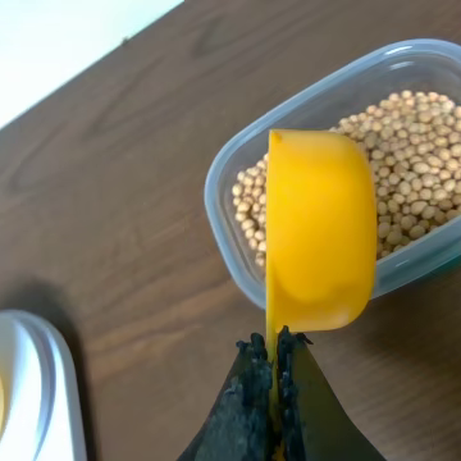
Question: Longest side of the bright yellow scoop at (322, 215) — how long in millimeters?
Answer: That's around 57 mm.

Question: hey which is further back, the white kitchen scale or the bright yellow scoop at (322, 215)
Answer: The white kitchen scale is the more distant one.

